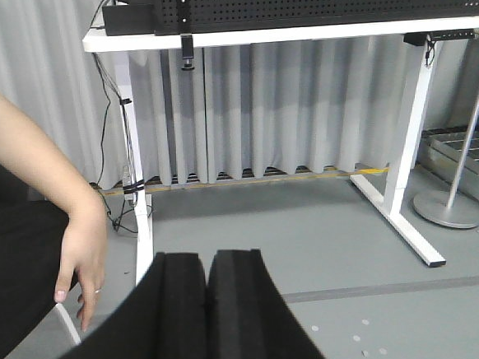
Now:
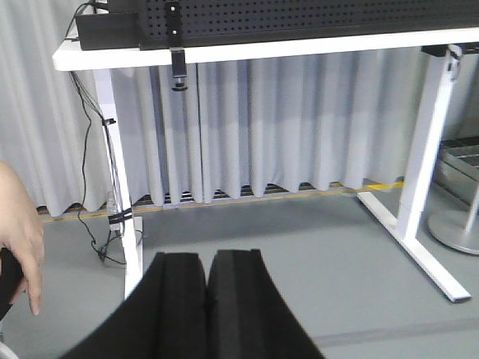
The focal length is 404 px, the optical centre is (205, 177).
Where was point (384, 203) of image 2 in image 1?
[374, 184]
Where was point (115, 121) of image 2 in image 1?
[131, 101]
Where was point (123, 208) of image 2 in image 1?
[136, 180]
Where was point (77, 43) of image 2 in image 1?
[102, 30]
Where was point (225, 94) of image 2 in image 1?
[228, 82]
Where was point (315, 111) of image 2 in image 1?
[311, 99]
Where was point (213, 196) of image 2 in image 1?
[217, 177]
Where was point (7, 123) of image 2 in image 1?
[32, 107]
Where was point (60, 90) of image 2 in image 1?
[80, 77]
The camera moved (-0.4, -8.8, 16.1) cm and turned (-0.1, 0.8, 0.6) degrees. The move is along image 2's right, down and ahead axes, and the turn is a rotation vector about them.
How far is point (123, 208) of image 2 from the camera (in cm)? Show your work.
Same point in image 1: (136, 180)
Lens distortion: small
Corrected for the turn = (136, 180) rotated by (0.1, -0.8, -0.6) degrees = (130, 180)
Shift in y = 180 − 208 = -28 px
Pixels from centre = 180 − 177 = 3 px
Depth = (focal length × move down − pixels from centre × move ahead) / shift = (404 × (-8.8) − 3 × 16.1) / (-28) = (-3555.2 − 48.3) / (-28) = -3603.5 / (-28) = 128.7 cm
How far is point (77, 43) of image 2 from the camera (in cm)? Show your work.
Same point in image 1: (102, 30)
Lens distortion: small
Corrected for the turn = (102, 30) rotated by (0.1, -0.8, -0.6) degrees = (94, 30)
Shift in x = 94 − 77 = 17 px
Pixels from centre = 94 − 205 = -111 px
Depth = (focal length × move right − pixels from centre × move ahead) / shift = (404 × (-0.4) − (-111) × 16.1) / 17 = (-161.6 − (-1787.1)) / 17 = 1625.5 / 17 = 95.6 cm
